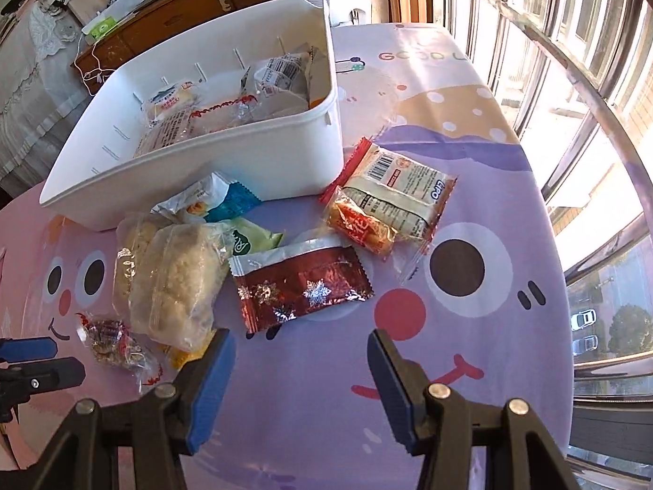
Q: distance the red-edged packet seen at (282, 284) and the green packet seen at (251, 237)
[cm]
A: approximately 4.6 cm
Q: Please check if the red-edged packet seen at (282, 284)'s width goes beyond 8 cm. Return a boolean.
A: false
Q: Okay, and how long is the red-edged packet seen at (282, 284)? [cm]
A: approximately 8.1 cm
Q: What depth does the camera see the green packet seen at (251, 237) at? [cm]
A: approximately 20.1 cm
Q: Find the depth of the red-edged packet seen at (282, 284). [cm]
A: approximately 17.5 cm
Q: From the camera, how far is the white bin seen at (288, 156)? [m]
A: approximately 0.168 m
